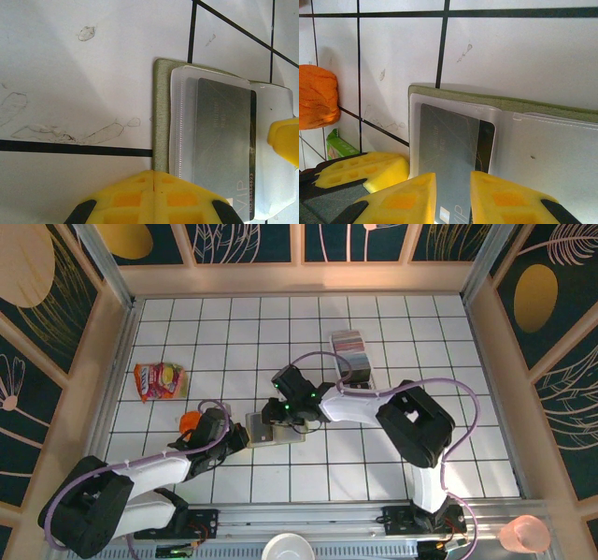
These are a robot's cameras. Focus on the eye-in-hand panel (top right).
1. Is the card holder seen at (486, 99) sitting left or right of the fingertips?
Right.
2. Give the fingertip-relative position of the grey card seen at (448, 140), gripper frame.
0.1 in to the left, 0.3 in up, 1.0 in forward.
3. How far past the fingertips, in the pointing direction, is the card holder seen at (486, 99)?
1.0 in.
